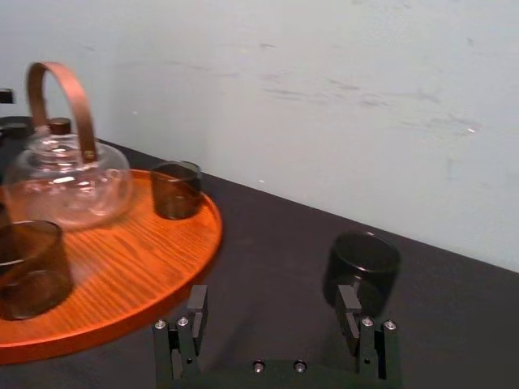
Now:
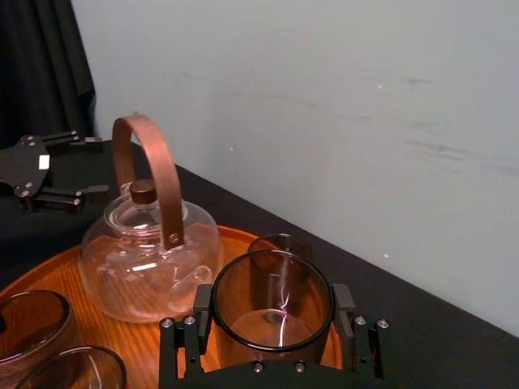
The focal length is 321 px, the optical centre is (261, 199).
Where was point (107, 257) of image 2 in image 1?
[30, 174]
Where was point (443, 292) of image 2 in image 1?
[299, 199]
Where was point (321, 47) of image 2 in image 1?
[200, 20]
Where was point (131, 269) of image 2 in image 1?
[53, 181]
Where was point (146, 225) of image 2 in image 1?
[64, 150]
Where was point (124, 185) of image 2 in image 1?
[39, 126]
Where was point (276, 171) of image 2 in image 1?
[175, 126]
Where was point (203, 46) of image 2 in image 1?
[102, 19]
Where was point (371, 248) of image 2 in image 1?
[251, 177]
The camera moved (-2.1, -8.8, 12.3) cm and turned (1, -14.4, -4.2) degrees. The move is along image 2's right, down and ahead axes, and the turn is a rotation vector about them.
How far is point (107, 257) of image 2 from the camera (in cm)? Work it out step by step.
Match in image 1: (30, 174)
Lens distortion: small
Corrected for the turn = (30, 174) rotated by (-1, 14.4, 4.2) degrees = (138, 171)
Parallax in y = 171 - 257 = -86 px
Pixels from centre = 171 - 199 = -28 px
Depth = (focal length * move down - pixels from centre * move ahead) / parallax = (321 * (-8.8) - (-28) * 12.3) / (-86) = (-2824.8 - (-344.4)) / (-86) = -2480.4 / (-86) = 28.8 cm
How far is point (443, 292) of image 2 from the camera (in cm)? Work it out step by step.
Match in image 1: (299, 199)
Lens distortion: small
Corrected for the turn = (299, 199) rotated by (-1, 14.4, 4.2) degrees = (385, 211)
Parallax in y = 211 - 292 = -81 px
Pixels from centre = 211 - 199 = 12 px
Depth = (focal length * move down - pixels from centre * move ahead) / parallax = (321 * (-8.8) - 12 * 12.3) / (-81) = (-2824.8 - 147.6) / (-81) = -2972.4 / (-81) = 36.7 cm
